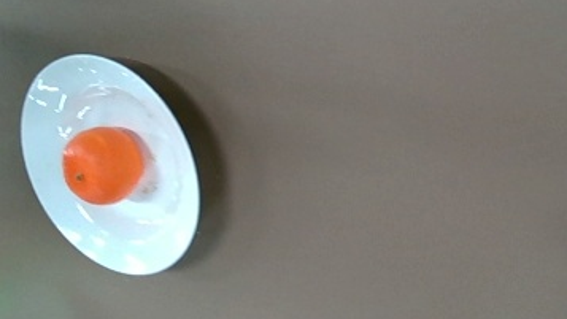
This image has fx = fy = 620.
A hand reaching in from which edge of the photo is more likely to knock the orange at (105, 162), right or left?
Left.

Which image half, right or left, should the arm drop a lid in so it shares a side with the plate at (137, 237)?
Left.

